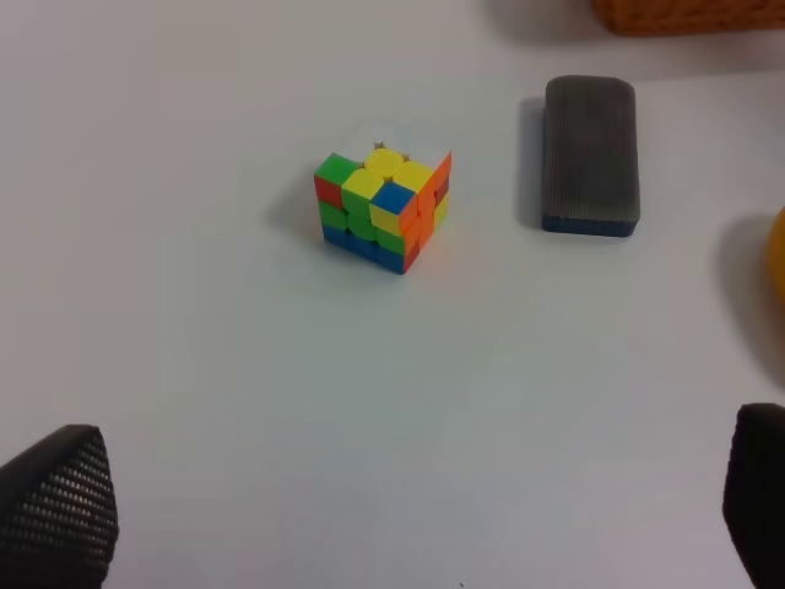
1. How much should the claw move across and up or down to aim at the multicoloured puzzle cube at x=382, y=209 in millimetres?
left: 7 millimeters, up: 2 millimeters
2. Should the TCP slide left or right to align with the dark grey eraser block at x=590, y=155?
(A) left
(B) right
B
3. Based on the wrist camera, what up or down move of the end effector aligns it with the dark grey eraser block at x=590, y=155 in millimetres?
up: 10 millimeters
